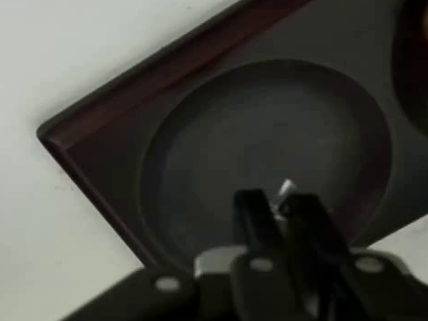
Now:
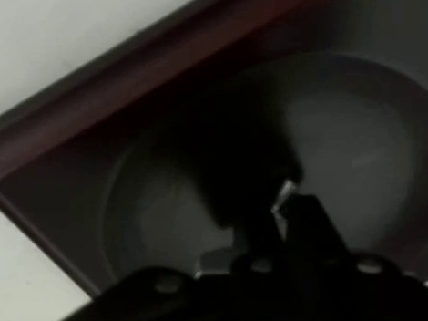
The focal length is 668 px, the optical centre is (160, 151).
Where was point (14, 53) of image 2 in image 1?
[80, 63]
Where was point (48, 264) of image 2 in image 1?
[98, 224]
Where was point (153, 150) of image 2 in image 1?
[172, 129]
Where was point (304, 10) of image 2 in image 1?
[270, 30]
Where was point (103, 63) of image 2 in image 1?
[138, 69]
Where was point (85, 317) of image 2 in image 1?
on the gripper
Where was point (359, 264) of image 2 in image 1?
on the gripper
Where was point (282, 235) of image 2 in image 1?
on the gripper
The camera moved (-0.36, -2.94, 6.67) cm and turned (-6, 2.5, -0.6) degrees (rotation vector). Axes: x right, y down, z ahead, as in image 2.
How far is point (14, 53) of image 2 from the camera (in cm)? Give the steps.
Match in image 1: (80, 63)
Lens distortion: small
Without the rotation = (80, 63) rotated by (6, -2.5, 0.6) degrees = (50, -11)
Disparity in y = -11 - 53 = -64 px
Pixels from centre = -11 - 151 = -162 px
Depth = (focal length × move down - pixels from centre × move ahead) / disparity = (668 × (-2.94) - (-162) × 6.67) / (-64) = (-1963.92 - (-1080.54)) / (-64) = -883.38 / (-64) = 13.8 cm
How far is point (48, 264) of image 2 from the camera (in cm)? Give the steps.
Match in image 1: (98, 224)
Lens distortion: small
Without the rotation = (98, 224) rotated by (6, -2.5, 0.6) degrees = (68, 153)
Disparity in y = 153 - 264 = -111 px
Pixels from centre = 153 - 151 = 2 px
Depth = (focal length × move down - pixels from centre × move ahead) / disparity = (668 × (-2.94) - 2 × 6.67) / (-111) = (-1963.92 - 13.34) / (-111) = -1977.26 / (-111) = 17.8 cm
